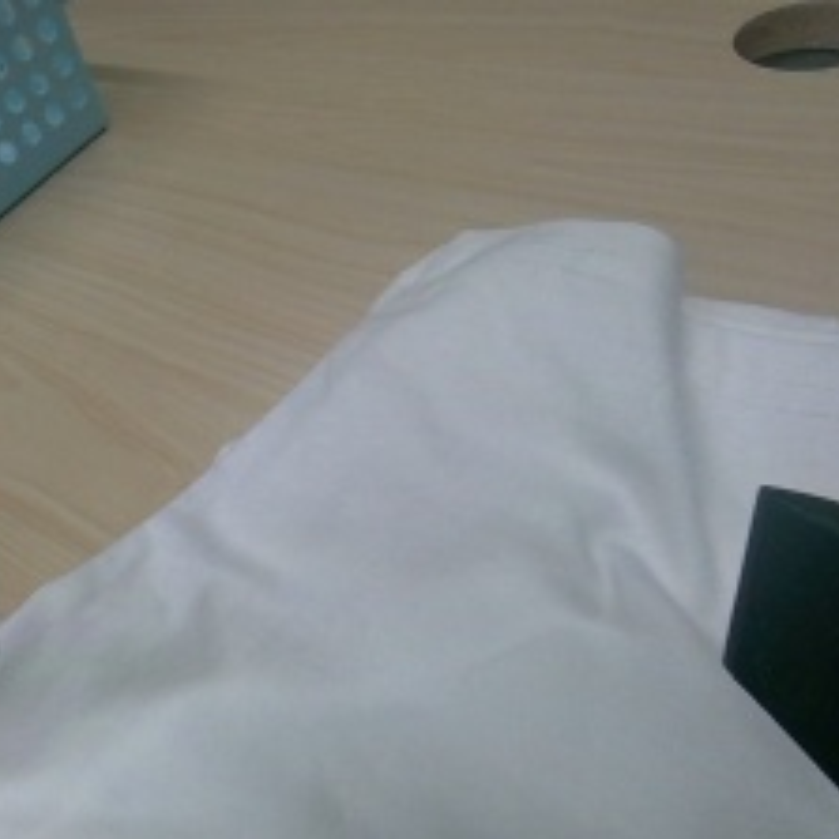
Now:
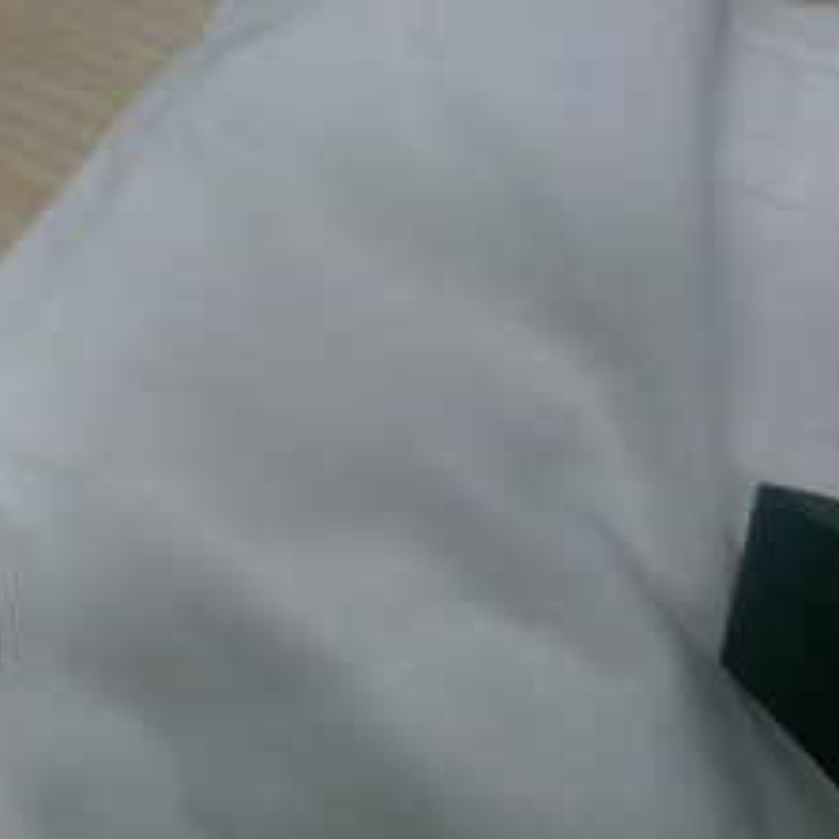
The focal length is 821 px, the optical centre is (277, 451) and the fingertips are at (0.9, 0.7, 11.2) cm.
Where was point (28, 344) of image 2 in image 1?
[277, 466]
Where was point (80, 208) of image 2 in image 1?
[311, 395]
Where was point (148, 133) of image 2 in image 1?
[353, 356]
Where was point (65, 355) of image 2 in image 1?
[302, 472]
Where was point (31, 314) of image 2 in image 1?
[279, 451]
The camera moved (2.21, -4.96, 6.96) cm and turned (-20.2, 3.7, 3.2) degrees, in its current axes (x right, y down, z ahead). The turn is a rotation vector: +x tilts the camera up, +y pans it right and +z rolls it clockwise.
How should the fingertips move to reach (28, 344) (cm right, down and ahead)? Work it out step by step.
In image 1: (277, 466)
Lens distortion: small
Corrected for the turn = (277, 466) rotated by (20.2, -3.7, -3.2) degrees = (214, 167)
Parallax in x = 214 - 28 = 186 px
Pixels from centre = 214 - 277 = -63 px
Depth = (focal length * move right - pixels from centre * move ahead) / parallax = (821 * 2.21 - (-63) * 6.96) / 186 = (1814.41 - (-438.48)) / 186 = 2252.89 / 186 = 12.1 cm
Right of the camera = (x - centre x) * depth / focal length = (28 - 277) * 12.1 / 821 = -3.7 cm
Down from the camera = (y - centre y) * depth / focal length = (344 - 451) * 12.1 / 821 = -1.6 cm
From the fingertips = (right, down, depth) - fingertips = (-3.7, -1.6, 12.1) - (0.9, 0.7, 11.2) = (-4.6, -2.3, 0.9) cm
Between the fingers? no
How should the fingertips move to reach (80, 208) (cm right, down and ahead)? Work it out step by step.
In image 1: (311, 395)
Lens distortion: small
Corrected for the turn = (311, 395) rotated by (20.2, -3.7, -3.2) degrees = (246, 83)
Parallax in x = 246 - 80 = 166 px
Pixels from centre = 246 - 277 = -31 px
Depth = (focal length * move right - pixels from centre * move ahead) / parallax = (821 * 2.21 - (-31) * 6.96) / 166 = (1814.41 - (-215.76)) / 166 = 2030.17 / 166 = 12.2 cm
Right of the camera = (x - centre x) * depth / focal length = (80 - 277) * 12.2 / 821 = -2.9 cm
Down from the camera = (y - centre y) * depth / focal length = (208 - 451) * 12.2 / 821 = -3.6 cm
From the fingertips = (right, down, depth) - fingertips = (-2.9, -3.6, 12.2) - (0.9, 0.7, 11.2) = (-3.8, -4.3, 1.0) cm
Between the fingers? no
